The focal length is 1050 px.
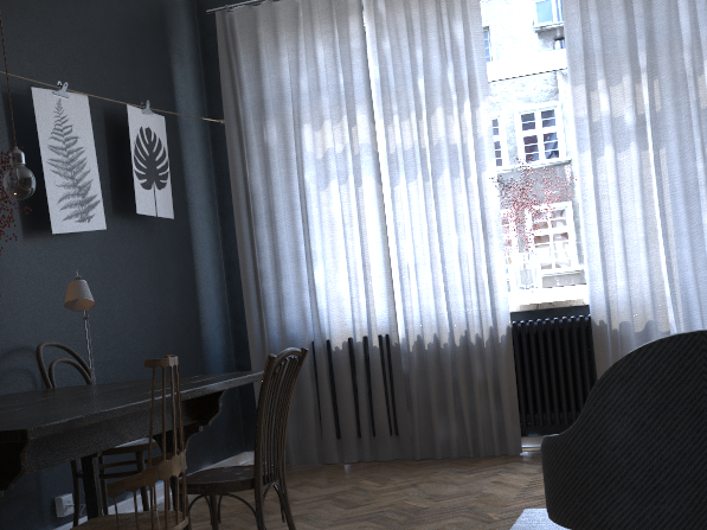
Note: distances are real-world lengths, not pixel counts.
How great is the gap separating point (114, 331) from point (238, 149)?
1.59 metres

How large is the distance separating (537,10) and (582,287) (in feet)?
5.32

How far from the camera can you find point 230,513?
496 centimetres

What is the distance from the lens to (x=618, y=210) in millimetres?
5699

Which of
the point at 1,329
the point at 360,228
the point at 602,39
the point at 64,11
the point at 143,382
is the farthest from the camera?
the point at 360,228

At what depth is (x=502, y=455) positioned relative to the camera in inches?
232

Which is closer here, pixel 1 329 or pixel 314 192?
pixel 1 329

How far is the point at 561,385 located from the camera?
581cm

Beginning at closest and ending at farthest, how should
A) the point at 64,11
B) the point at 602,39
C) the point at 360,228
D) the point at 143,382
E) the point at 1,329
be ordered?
the point at 143,382 < the point at 1,329 < the point at 64,11 < the point at 602,39 < the point at 360,228

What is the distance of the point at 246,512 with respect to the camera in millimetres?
4944

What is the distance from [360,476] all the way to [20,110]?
101 inches

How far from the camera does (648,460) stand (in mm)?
2315

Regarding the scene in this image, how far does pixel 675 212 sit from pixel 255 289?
244 cm

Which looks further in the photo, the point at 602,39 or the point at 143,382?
the point at 602,39

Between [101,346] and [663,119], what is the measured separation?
3.13m

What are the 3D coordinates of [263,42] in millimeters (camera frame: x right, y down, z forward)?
(-540, -1325, 6381)

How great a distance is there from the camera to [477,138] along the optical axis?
590cm

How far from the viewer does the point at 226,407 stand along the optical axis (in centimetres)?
643

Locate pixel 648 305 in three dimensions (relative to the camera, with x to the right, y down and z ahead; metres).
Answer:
(1.57, 0.22, 5.65)

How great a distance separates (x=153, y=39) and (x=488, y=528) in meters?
3.48

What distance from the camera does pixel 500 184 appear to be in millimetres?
6290

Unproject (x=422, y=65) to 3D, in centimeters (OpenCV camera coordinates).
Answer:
(38, -112, 604)

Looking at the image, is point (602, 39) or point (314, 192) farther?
point (314, 192)
